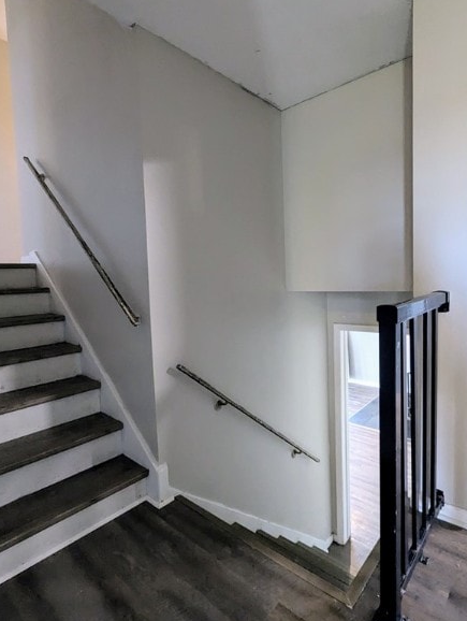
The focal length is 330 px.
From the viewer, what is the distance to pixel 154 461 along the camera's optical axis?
5.76ft

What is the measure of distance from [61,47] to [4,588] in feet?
8.98

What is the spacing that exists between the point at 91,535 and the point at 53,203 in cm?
191

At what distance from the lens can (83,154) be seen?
1.97 meters

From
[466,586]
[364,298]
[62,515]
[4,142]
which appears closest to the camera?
[466,586]

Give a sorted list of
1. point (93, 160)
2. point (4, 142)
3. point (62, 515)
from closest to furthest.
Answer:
point (62, 515) < point (93, 160) < point (4, 142)

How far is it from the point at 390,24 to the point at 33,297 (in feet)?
8.56

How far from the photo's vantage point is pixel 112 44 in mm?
1687

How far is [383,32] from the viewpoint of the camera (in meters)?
1.52

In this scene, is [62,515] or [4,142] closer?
[62,515]

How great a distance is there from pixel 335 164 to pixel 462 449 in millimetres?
1711

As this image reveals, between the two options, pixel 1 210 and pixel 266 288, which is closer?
pixel 266 288

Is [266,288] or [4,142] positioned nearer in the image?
[266,288]

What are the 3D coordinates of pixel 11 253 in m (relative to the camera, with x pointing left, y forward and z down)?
(2.25, 3.52, -0.60)

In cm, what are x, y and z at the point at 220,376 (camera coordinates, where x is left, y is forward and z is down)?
(7, 203, 40)

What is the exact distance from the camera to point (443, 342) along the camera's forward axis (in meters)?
1.34

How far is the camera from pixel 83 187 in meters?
2.00

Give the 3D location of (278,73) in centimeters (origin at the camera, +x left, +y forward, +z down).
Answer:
(-27, 188, -140)

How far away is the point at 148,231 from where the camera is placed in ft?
5.34

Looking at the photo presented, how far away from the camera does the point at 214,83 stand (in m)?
1.91

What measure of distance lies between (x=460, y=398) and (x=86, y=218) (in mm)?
2139

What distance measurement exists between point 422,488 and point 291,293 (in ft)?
5.12

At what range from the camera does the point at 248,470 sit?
90.2 inches
